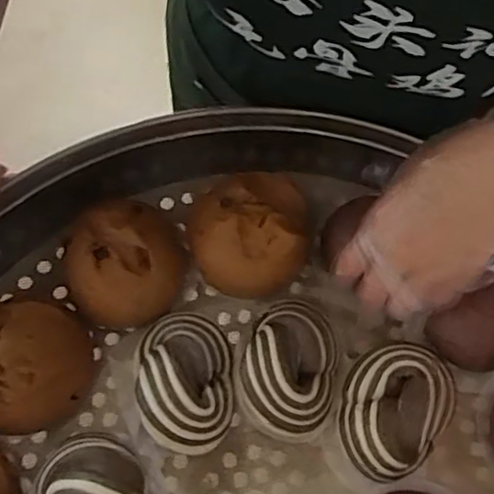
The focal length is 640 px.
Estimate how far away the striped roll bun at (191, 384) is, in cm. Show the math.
Opposite edges: (184, 312), (184, 455)
Real size ≈ 9.6 cm
Apparent size = 455 - 312 = 143 px
Depth = focal length * real size / apparent size = 640 * 9.6 / 143 = 43.0 cm
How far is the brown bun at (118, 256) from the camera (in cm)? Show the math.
Opposite edges: (124, 198), (124, 329)
Real size ≈ 9.3 cm
Apparent size = 329 - 198 = 131 px
Depth = focal length * real size / apparent size = 640 * 9.3 / 131 = 45.4 cm
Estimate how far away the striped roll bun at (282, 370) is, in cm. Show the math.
Opposite edges: (289, 298), (289, 441)
Real size ≈ 9.7 cm
Apparent size = 441 - 298 = 143 px
Depth = focal length * real size / apparent size = 640 * 9.7 / 143 = 43.4 cm
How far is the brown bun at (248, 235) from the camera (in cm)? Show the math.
Opposite edges: (249, 171), (249, 299)
Real size ≈ 9.3 cm
Apparent size = 299 - 171 = 128 px
Depth = focal length * real size / apparent size = 640 * 9.3 / 128 = 46.5 cm
